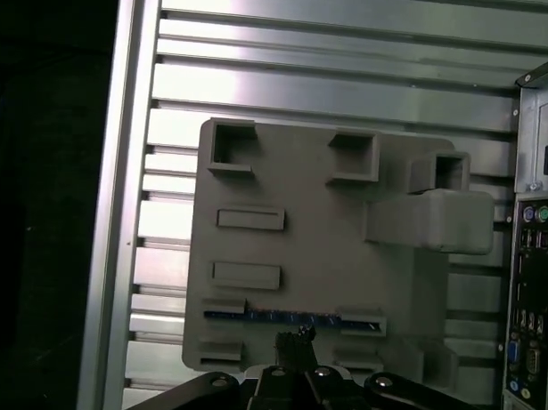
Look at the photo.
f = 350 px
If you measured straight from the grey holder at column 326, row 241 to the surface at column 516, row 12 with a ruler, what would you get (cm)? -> That's roughly 26.5 centimetres.
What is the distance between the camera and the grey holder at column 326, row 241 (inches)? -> Around 11.5 inches.
